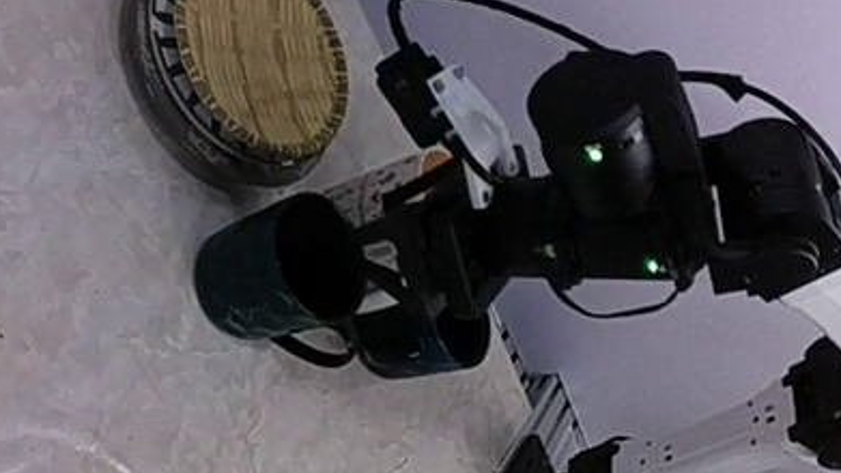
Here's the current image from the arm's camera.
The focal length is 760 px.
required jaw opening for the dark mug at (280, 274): 8.1 centimetres
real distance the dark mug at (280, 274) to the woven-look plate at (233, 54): 19.2 centimetres
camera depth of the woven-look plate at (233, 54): 55.9 centimetres
